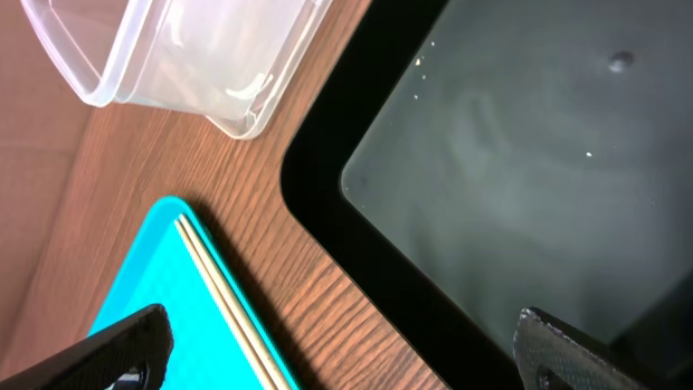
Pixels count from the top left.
<question>Which sits closer to the camera, pixel (333,210) or pixel (32,320), in this frame? Return JSON.</question>
<answer>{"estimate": "pixel (333,210)"}</answer>
<question>Is pixel (160,378) out past 19cm from the camera? Return JSON.</question>
<answer>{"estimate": false}</answer>
<question>Is pixel (316,237) more than 8.4cm from where the picture was taken? Return JSON.</question>
<answer>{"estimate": true}</answer>
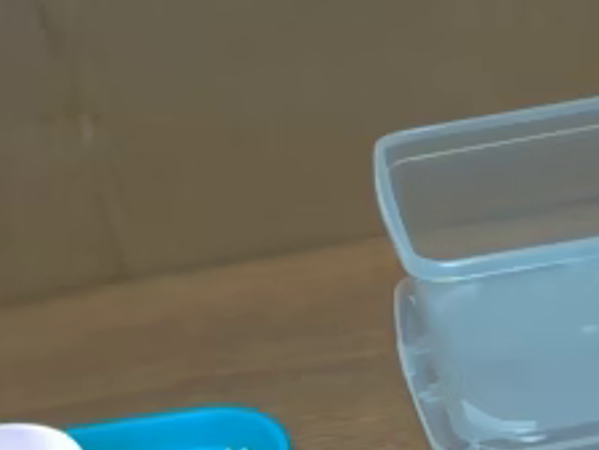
<question>Which sits closer to the camera, pixel (493,219) or pixel (195,134), in this frame? Return JSON.</question>
<answer>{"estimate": "pixel (493,219)"}</answer>
<question>Is pixel (448,118) out past 100cm from the camera? Return JSON.</question>
<answer>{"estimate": false}</answer>
<question>Is pixel (299,30) more than 20cm from where the picture was taken? Return JSON.</question>
<answer>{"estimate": true}</answer>
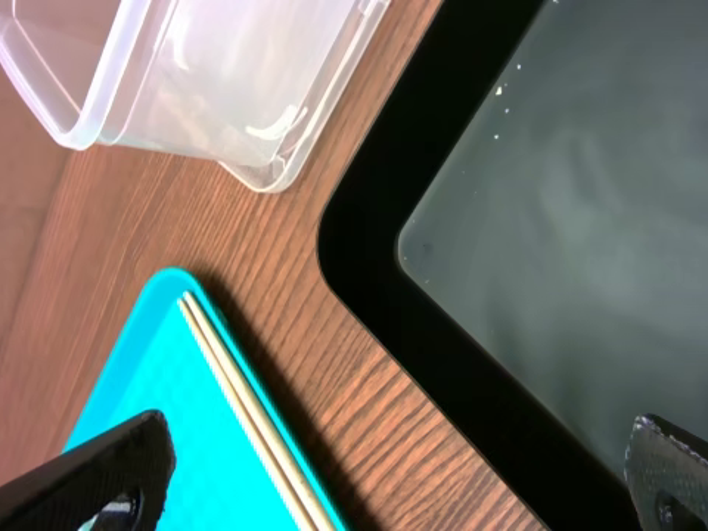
<question>Is pixel (639,61) out past 8cm from the camera? Return JSON.</question>
<answer>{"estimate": true}</answer>
<question>Is pixel (185,121) more than 8.9cm from where the picture was taken? Return JSON.</question>
<answer>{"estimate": true}</answer>
